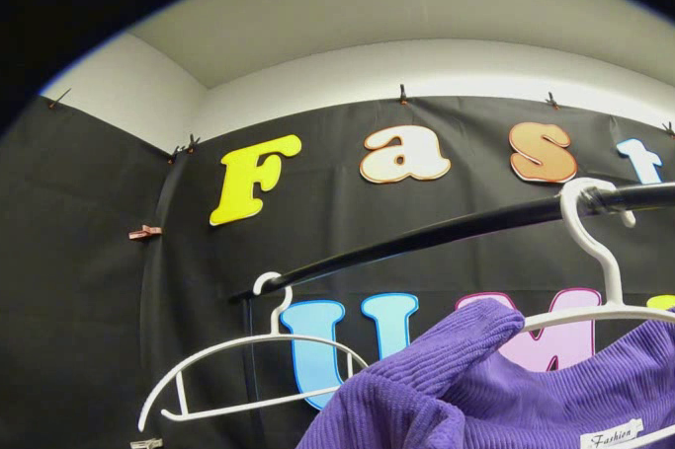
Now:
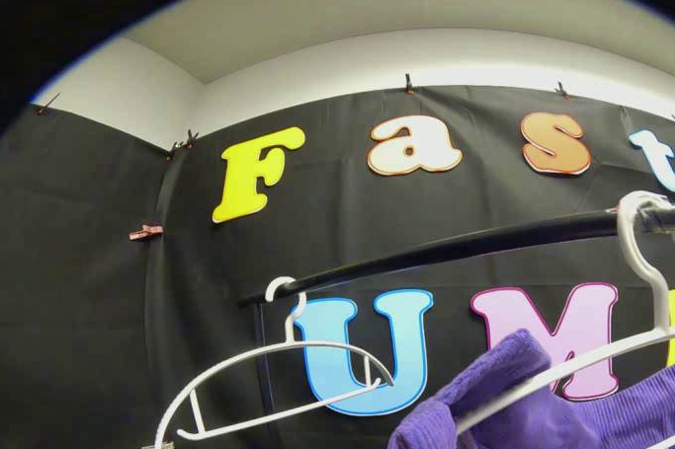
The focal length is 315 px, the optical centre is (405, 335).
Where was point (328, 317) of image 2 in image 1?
[317, 318]
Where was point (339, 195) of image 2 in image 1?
[332, 202]
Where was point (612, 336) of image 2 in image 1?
[596, 341]
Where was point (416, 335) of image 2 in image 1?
[401, 338]
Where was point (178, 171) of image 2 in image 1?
[179, 174]
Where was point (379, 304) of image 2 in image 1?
[366, 307]
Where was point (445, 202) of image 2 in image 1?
[432, 210]
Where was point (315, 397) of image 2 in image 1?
[299, 392]
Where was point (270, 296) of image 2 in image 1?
[257, 290]
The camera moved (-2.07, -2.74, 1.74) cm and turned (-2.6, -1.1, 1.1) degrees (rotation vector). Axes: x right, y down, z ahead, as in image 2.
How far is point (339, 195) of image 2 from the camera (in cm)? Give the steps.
In image 1: (332, 202)
Lens distortion: too large to triangulate
Depth by eye ≈ 71.3 cm
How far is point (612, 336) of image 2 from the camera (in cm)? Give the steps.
In image 1: (596, 341)
Lens distortion: too large to triangulate
Depth by eye ≈ 62.0 cm
